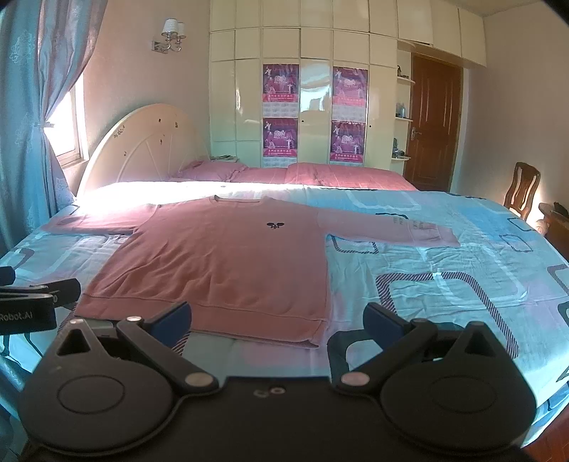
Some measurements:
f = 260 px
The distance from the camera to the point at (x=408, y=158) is 2.99m.
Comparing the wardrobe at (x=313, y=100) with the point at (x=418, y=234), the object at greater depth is the wardrobe at (x=313, y=100).
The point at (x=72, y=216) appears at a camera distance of 0.75m.
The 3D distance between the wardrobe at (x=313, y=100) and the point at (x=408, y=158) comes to 1.43m.
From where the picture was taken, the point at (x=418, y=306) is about 0.42m away.
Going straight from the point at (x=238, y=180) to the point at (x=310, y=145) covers 1.17m.
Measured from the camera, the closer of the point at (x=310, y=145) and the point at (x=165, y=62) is the point at (x=165, y=62).
